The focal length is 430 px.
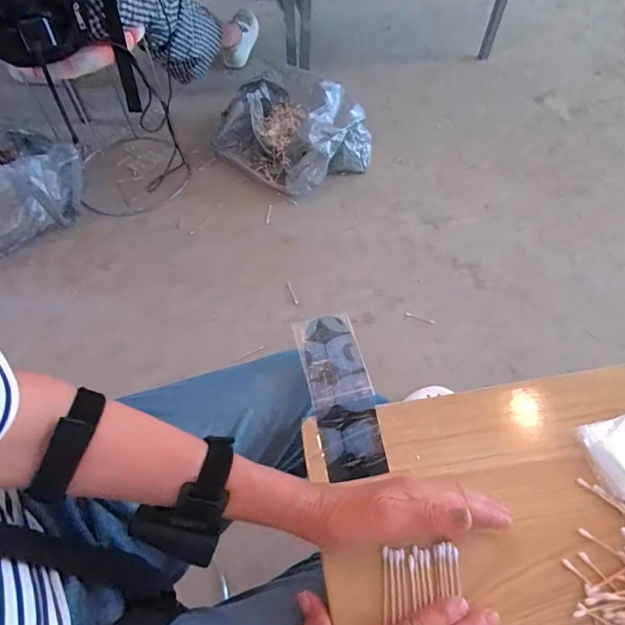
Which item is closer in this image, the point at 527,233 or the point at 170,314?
the point at 170,314

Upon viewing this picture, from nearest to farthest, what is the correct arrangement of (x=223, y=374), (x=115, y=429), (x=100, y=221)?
(x=115, y=429) → (x=223, y=374) → (x=100, y=221)

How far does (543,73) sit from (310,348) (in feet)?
5.687

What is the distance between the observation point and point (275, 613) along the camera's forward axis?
0.378 metres

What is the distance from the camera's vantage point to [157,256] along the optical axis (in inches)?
46.88

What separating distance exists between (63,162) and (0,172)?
165 mm

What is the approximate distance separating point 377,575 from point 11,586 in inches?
10.76

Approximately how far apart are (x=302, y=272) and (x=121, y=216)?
547 millimetres

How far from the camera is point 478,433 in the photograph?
1.443ft

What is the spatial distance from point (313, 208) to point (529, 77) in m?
1.064

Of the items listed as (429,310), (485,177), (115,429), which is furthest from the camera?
(485,177)

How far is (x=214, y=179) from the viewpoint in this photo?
1.325 m

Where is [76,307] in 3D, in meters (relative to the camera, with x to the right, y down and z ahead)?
(-0.613, -0.013, 1.126)

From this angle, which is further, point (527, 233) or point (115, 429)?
point (527, 233)

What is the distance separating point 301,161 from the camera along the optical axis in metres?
1.251

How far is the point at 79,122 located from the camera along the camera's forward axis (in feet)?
5.019

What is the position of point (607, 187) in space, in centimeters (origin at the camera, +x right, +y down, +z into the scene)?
(90.9, -38.6, 133.5)

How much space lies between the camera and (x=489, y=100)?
1.624 metres

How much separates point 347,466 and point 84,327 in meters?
0.928

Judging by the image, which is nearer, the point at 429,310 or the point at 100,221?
the point at 429,310

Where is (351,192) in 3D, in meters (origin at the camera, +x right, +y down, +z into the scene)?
(0.121, -0.369, 1.334)

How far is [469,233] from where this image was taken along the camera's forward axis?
1.251m

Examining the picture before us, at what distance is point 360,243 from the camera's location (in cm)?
123.9
